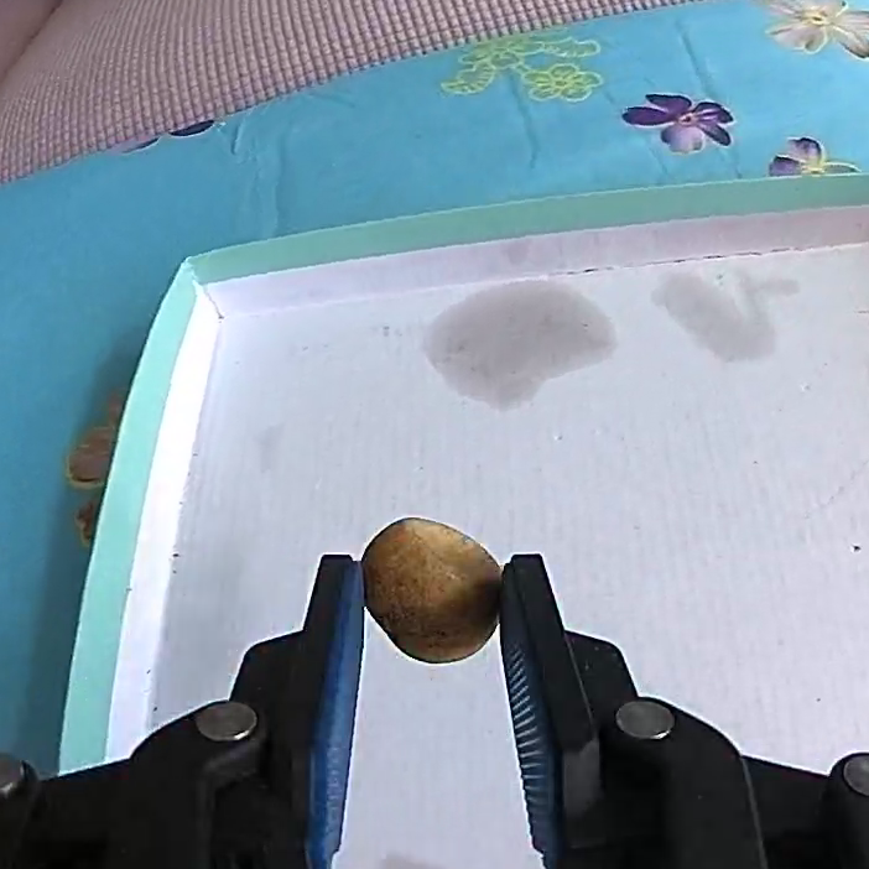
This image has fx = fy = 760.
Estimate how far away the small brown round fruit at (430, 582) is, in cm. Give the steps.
Actual span: about 2.4 cm
Edge pixels: (426, 662), (434, 521)
Span in pixels = sqrt((434 - 426)^2 + (662 - 521)^2) = 141 px
Depth = focal length * actual span / span in pixels = 760 * 2.4 / 141 = 12.9 cm
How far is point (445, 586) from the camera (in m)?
0.118
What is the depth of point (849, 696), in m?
0.158
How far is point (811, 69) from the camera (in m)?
0.312
